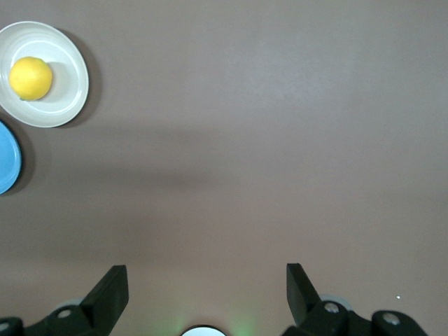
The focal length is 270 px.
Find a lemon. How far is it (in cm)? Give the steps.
Position in the image: (30, 75)
Edges: (30, 57), (30, 100)
Apparent size = 100 - 57 = 43 px
Real size: about 8.0 cm
Distance = focal length * real size / apparent size = 270 * 8.0 / 43 = 50.2 cm
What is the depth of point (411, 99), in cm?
55.1
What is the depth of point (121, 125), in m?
0.573
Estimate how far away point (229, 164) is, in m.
0.590
